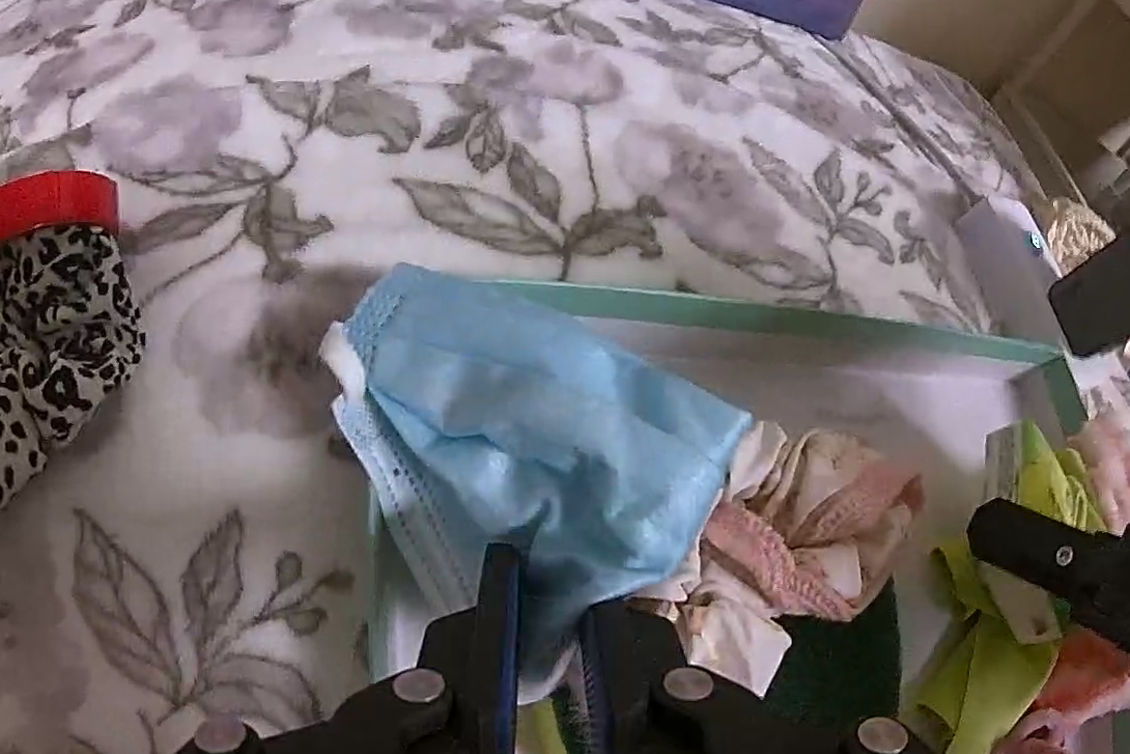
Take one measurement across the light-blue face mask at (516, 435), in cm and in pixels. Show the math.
True span ≈ 6.2 cm
Edges: (401, 551), (609, 343)
Span in the image = √((609 − 401)² + (551 − 343)²) = 294 px
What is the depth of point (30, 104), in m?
0.19
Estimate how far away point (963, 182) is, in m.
0.30
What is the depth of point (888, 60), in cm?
35.9
